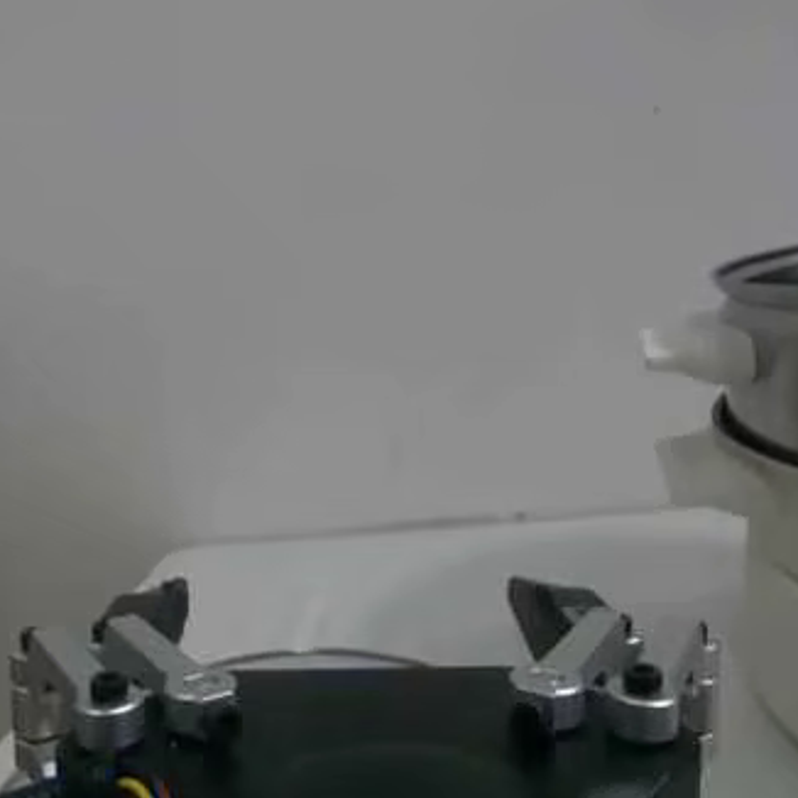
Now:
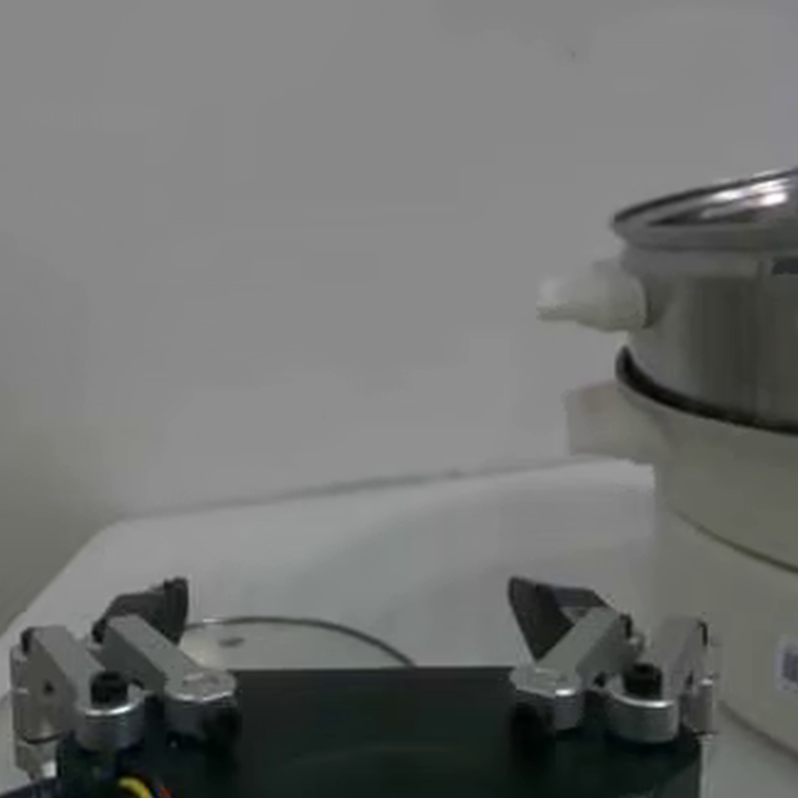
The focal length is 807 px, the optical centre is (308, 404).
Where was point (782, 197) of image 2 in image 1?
out of view
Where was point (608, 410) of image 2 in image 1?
[705, 460]
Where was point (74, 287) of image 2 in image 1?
[154, 317]
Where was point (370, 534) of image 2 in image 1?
[440, 572]
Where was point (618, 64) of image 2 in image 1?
[702, 120]
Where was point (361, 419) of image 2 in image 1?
[430, 457]
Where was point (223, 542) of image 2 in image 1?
[292, 572]
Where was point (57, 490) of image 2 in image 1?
[125, 514]
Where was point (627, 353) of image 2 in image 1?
[725, 405]
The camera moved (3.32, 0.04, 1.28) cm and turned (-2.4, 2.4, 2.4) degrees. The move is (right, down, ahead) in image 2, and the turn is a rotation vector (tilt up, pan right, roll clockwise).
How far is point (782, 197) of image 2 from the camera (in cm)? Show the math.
In image 1: out of view, so can't triangulate
Depth by eye ~ 44.7 cm
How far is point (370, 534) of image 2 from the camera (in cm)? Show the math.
In image 1: (440, 572)
Lens distortion: small
With the camera's turn undone = (440, 572) rotated by (2.4, -2.4, -2.4) degrees = (411, 531)
Shift in x = 411 - 370 = 41 px
Pixels from centre = 411 - 308 = 103 px
Depth = (focal length * move right - pixels from centre * move ahead) / shift = (807 * 3.32 - 103 * 1.28) / 41 = (2679.24 - 131.84) / 41 = 2547.4 / 41 = 62.1 cm
